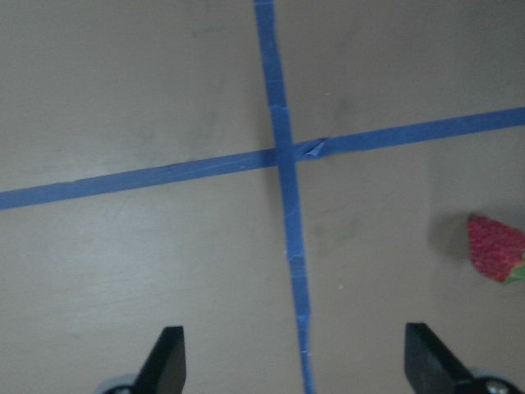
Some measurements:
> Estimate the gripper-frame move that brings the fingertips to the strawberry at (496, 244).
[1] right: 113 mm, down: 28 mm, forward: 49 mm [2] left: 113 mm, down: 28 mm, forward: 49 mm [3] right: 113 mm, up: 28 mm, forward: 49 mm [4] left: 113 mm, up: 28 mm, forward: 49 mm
3
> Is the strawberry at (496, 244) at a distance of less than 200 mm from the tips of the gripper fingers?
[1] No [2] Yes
2
